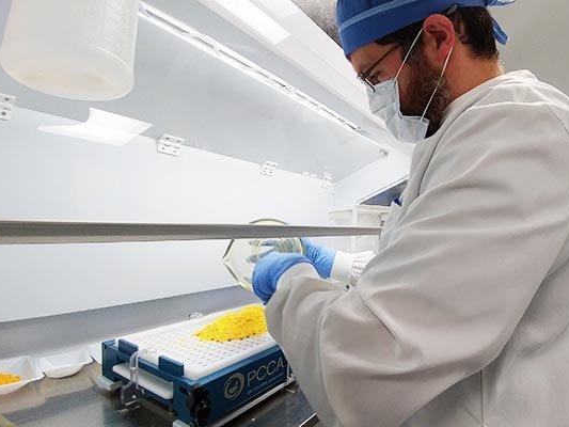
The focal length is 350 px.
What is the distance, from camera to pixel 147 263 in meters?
1.34

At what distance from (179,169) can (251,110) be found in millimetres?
366

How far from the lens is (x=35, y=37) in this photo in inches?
22.7

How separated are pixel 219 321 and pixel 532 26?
1.85m

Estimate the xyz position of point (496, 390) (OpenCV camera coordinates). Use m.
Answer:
(0.34, 0.28, 0.55)

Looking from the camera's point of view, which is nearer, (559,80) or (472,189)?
(472,189)

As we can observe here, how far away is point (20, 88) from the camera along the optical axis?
0.85 metres

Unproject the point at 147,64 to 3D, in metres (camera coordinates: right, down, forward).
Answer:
(-0.39, -0.43, 1.01)

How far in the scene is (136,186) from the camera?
1223mm

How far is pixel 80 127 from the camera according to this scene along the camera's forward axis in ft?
3.35

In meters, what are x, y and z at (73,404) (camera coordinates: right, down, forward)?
(-0.58, 0.52, 0.96)

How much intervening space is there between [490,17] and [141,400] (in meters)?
1.32

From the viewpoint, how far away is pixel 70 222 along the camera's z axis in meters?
0.53

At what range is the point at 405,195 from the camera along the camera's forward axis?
0.73m

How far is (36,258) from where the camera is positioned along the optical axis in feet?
3.49

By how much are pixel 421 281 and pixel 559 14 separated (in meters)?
1.64

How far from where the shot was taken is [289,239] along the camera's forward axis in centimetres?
133

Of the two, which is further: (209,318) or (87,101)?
(209,318)

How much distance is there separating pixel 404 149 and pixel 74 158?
1903mm

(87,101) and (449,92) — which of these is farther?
(87,101)

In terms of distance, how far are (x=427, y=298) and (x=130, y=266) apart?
112 cm

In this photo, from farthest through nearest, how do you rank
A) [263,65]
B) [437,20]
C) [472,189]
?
[263,65] > [437,20] > [472,189]

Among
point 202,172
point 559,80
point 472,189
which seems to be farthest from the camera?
point 559,80
